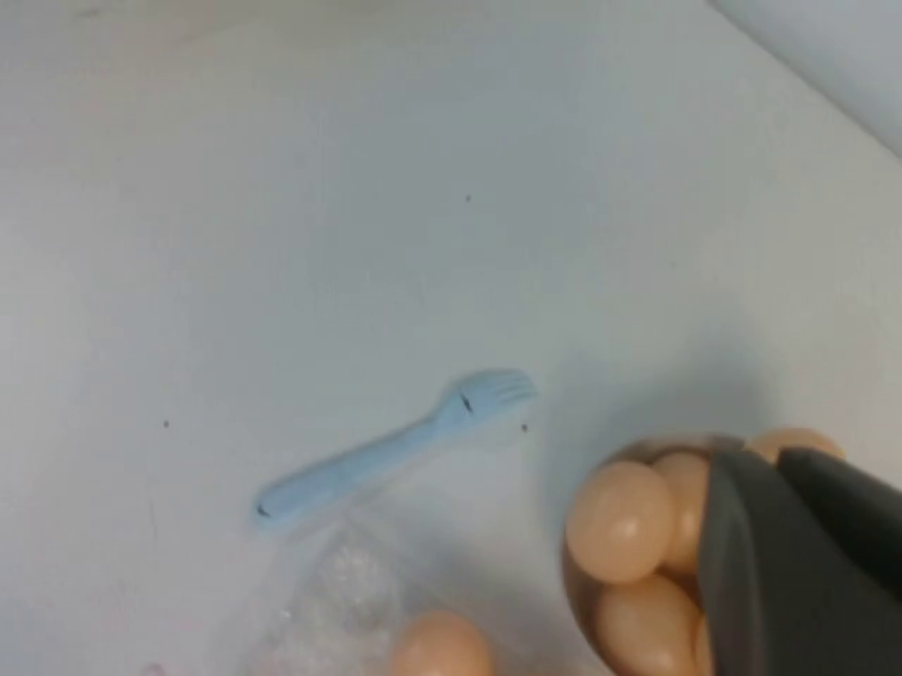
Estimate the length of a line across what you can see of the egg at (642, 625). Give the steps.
True size ~ 4.1 cm
Edge pixels: (595, 625), (696, 625)
Size in the image = 696 - 595 = 101 px
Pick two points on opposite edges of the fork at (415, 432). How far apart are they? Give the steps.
True size ~ 15.9 cm
Edge pixels: (257, 518), (525, 373)
Size in the image = sqrt((525 - 257)**2 + (518 - 373)**2) = 305 px
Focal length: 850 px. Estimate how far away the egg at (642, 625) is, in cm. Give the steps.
Depth = focal length * true size / size in the image = 850 * 4.1 / 101 = 34.5 cm
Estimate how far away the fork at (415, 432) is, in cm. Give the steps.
Depth = focal length * true size / size in the image = 850 * 15.9 / 305 = 44.3 cm
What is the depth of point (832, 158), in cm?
50.3
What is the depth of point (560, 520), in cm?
41.3
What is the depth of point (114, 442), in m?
0.471
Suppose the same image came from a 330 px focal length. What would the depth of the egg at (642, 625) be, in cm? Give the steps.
Depth = focal length * true size / size in the image = 330 * 4.1 / 101 = 13.4 cm
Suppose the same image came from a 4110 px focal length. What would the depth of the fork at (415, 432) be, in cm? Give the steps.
Depth = focal length * true size / size in the image = 4110 * 15.9 / 305 = 214.3 cm
